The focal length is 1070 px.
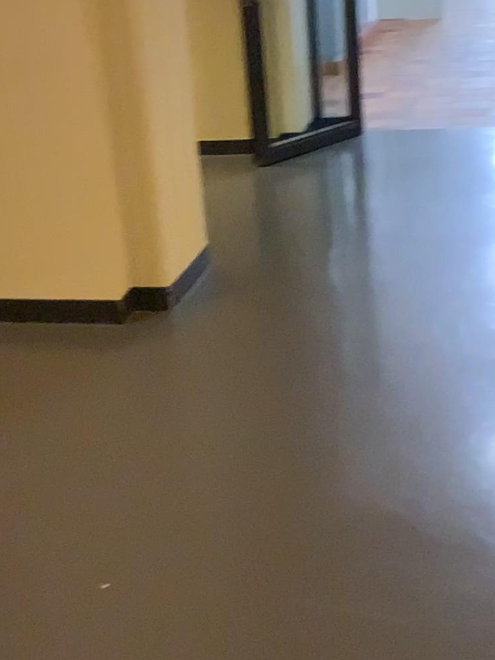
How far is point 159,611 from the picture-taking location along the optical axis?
233 centimetres

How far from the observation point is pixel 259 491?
274 centimetres

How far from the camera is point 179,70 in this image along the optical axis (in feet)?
12.7

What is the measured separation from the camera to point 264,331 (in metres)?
3.68

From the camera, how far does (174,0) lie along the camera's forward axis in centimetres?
376

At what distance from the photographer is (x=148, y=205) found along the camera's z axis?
382cm

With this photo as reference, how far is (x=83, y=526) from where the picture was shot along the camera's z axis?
2649 millimetres

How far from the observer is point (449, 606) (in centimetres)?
227

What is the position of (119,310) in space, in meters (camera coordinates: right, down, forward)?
(-0.47, -0.07, 3.92)

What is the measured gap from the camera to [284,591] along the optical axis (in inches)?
92.9

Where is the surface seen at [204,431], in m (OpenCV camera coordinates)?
(-0.12, 0.28, 3.06)

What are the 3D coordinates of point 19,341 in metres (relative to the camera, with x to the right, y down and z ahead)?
(-0.80, 0.04, 3.75)
